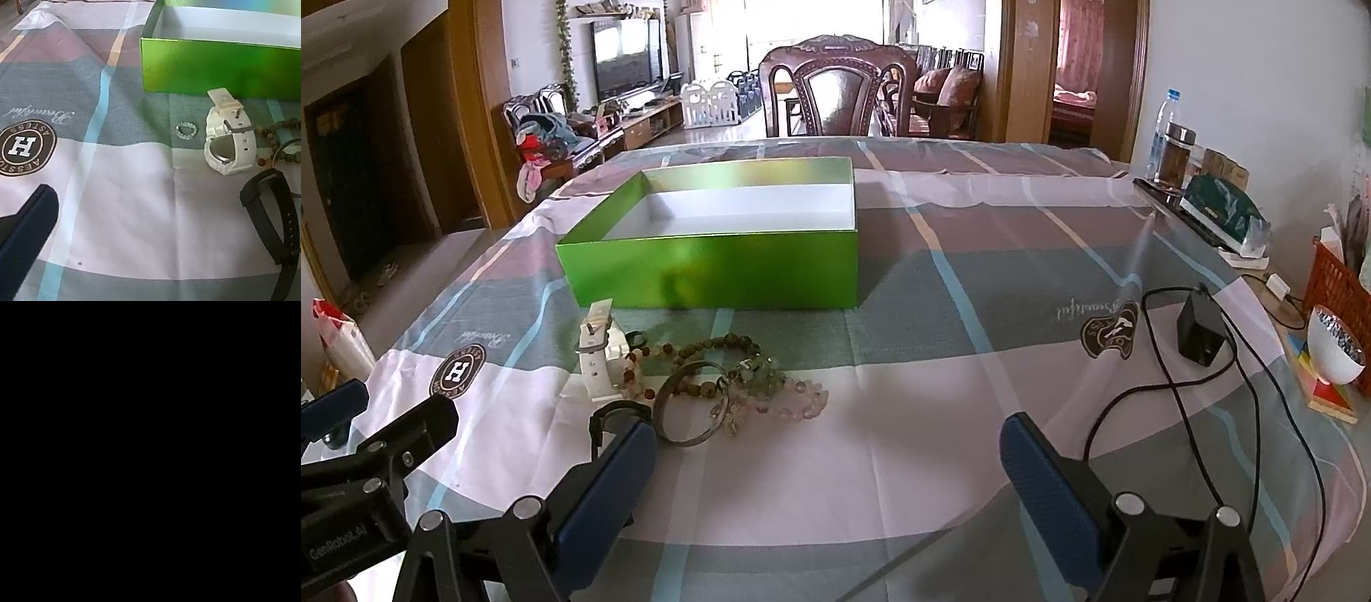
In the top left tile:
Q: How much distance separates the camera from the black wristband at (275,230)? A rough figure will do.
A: 21 cm
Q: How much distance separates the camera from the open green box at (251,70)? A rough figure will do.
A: 31 cm
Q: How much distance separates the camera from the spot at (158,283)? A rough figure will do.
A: 20 cm
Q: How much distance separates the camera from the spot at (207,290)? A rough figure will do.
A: 19 cm
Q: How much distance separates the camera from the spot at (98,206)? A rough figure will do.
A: 25 cm
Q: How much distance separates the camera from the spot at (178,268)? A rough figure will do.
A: 21 cm
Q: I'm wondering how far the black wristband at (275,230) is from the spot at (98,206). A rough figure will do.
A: 14 cm
